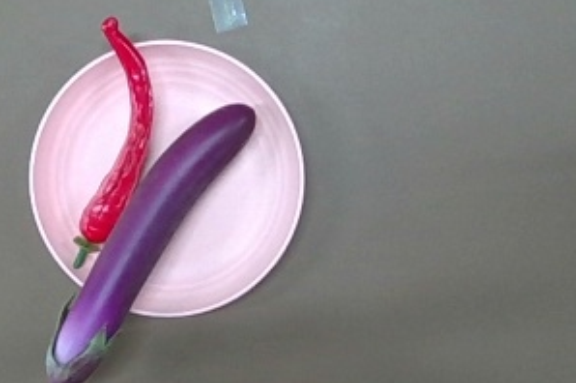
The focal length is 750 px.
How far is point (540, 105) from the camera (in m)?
0.541
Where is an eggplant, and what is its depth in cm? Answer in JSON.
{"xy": [200, 153], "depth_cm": 51.7}
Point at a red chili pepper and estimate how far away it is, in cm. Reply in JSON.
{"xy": [97, 221], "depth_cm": 53.6}
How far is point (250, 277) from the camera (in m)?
0.536
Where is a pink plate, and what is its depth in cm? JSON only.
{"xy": [234, 235], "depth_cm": 54.3}
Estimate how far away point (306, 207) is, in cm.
55.3
